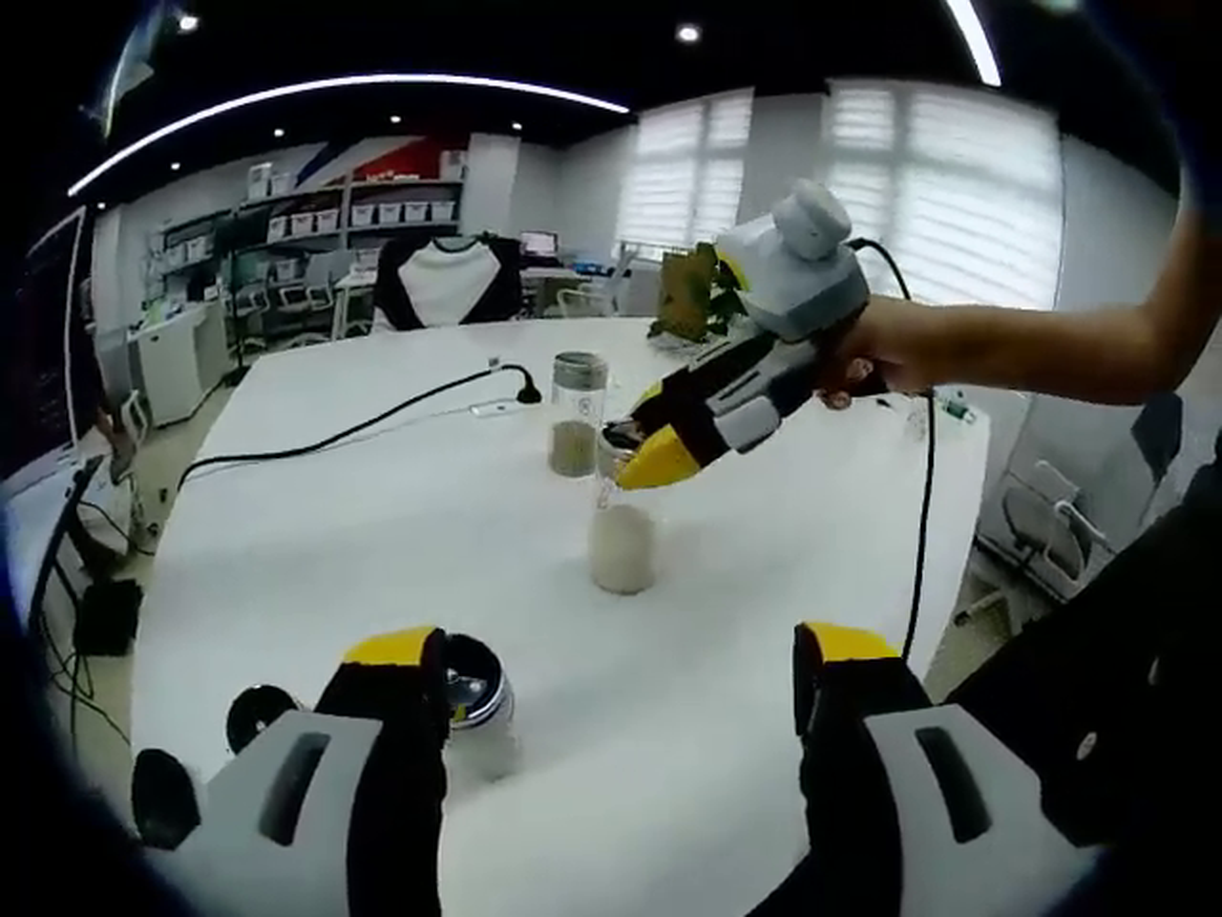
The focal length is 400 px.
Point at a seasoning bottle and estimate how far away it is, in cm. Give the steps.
Location: (579, 373)
Endpoints: (552, 413), (601, 416)
Span in the image = √((601 − 552)² + (416 − 413)²) = 49 px
Physical span ≈ 5.0 cm
Distance from the camera = focal length × physical span / span in the image = 400 × 5.0 / 49 = 40.8 cm
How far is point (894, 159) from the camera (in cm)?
152.7
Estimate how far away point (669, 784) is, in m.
0.164
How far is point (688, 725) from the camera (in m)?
0.200
